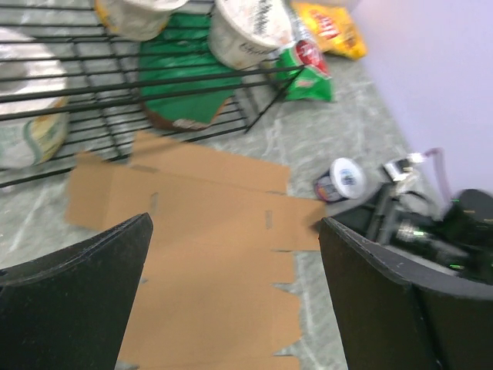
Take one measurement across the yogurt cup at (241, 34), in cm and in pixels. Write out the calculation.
Real size ≈ 8.9 cm
Endpoints: (209, 34), (291, 34)
Apparent size = 291 − 209 = 82 px
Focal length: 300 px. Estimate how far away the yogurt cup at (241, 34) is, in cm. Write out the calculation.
Depth = focal length × real size ÷ apparent size = 300 × 8.9 ÷ 82 = 32.6 cm
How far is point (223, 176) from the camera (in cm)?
46.1
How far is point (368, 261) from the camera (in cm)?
9.0
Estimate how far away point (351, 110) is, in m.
0.681
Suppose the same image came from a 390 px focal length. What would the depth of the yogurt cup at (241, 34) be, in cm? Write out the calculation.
Depth = focal length × real size ÷ apparent size = 390 × 8.9 ÷ 82 = 42.3 cm
